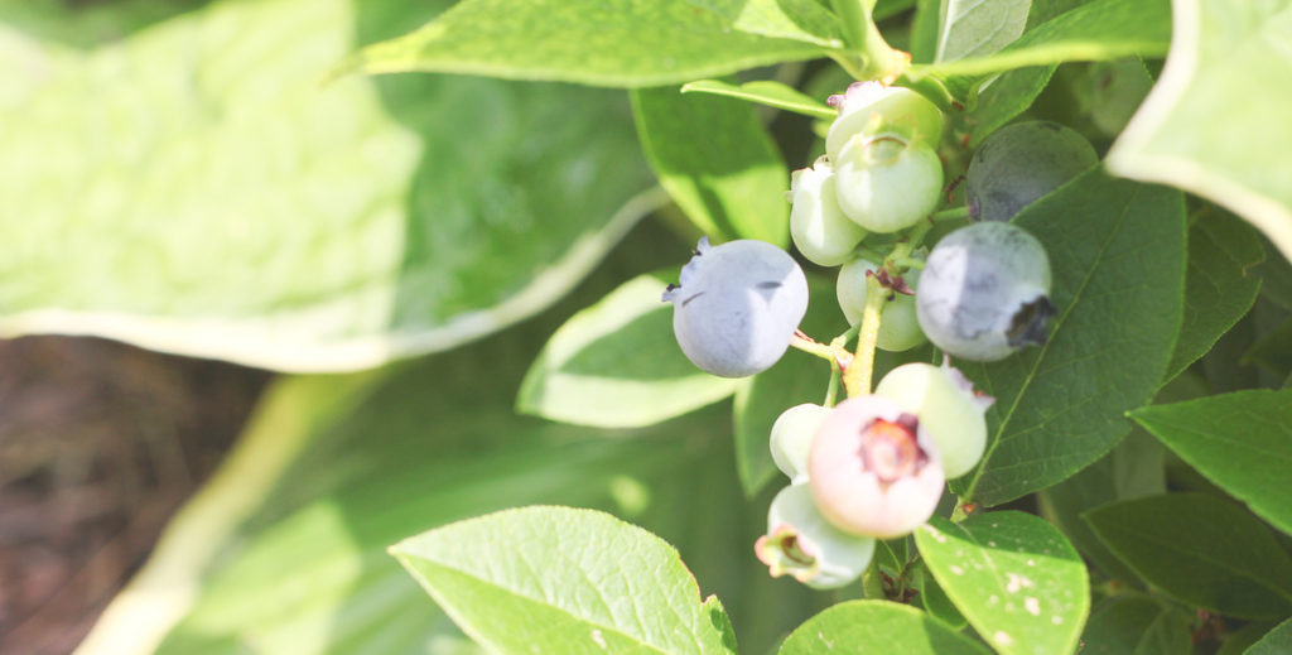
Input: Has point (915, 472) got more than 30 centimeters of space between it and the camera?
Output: No.
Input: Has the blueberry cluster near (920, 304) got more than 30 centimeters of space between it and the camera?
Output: No.
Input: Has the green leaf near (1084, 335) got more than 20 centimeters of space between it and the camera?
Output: No.
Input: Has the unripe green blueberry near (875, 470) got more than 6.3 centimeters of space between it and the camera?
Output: Yes.
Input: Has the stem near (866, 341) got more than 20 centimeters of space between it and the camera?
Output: No.
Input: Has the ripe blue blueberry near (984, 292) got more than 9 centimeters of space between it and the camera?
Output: Yes.
